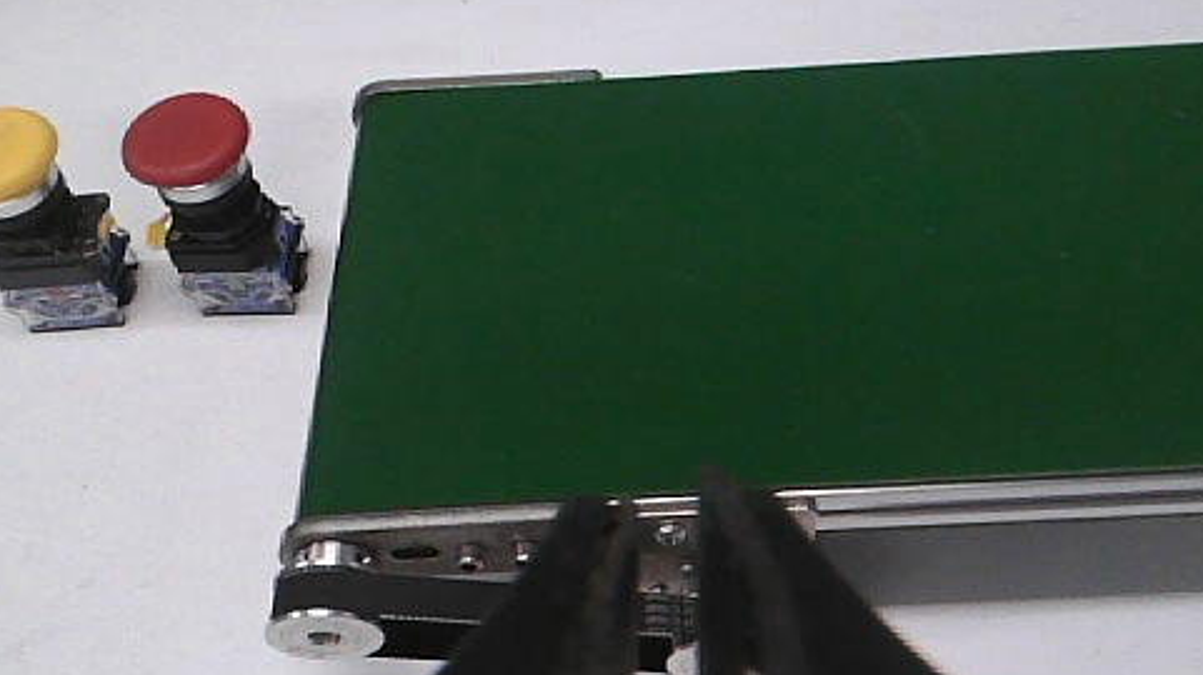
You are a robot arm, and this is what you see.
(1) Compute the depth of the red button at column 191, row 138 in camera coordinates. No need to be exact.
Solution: About 38cm
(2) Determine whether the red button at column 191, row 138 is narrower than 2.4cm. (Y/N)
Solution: N
